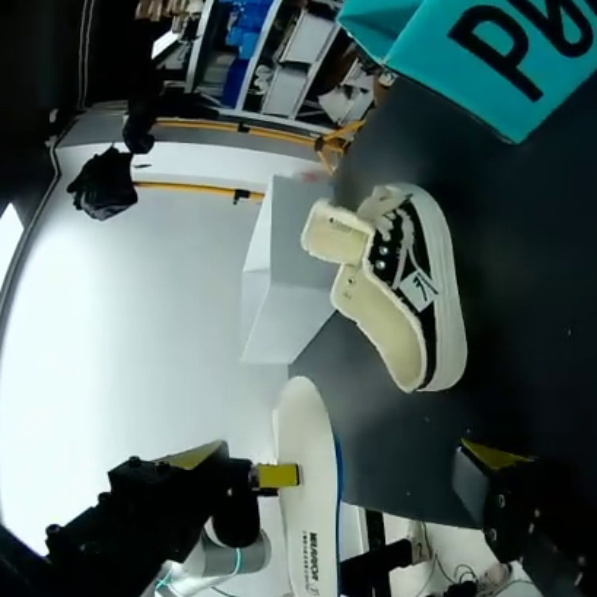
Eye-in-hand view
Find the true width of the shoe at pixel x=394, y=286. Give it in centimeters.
Approximately 13.2 centimeters.
